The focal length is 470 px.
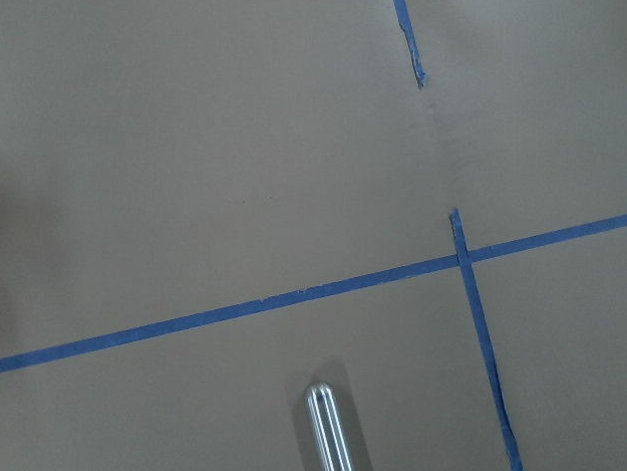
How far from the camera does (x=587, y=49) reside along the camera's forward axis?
16.17 inches

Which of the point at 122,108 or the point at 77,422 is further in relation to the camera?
the point at 122,108

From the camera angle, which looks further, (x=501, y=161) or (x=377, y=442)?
(x=501, y=161)

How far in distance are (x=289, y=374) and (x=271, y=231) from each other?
110 millimetres

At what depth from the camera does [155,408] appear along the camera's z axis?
0.342 meters

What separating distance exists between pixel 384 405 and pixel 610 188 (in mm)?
265

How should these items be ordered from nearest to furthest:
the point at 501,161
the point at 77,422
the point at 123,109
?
the point at 77,422, the point at 123,109, the point at 501,161

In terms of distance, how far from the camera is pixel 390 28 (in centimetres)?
39.4

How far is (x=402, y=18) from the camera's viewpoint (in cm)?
39.6

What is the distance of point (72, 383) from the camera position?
33.8 cm

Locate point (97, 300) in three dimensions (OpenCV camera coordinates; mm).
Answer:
(-161, 49, 346)

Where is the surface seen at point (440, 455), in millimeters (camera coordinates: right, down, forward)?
(98, 170, 359)

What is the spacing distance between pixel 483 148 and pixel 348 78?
12.6cm

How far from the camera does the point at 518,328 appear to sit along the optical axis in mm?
376

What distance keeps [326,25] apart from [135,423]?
345mm

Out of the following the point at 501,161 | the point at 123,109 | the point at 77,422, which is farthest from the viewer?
the point at 501,161

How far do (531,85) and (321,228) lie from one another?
220mm

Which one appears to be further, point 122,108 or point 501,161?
point 501,161

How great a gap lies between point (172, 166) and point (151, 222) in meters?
0.046

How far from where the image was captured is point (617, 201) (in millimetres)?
397

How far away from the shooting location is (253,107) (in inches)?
14.75

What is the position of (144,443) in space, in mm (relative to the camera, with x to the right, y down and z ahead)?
(-123, 152, 338)

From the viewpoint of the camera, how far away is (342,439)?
344 millimetres
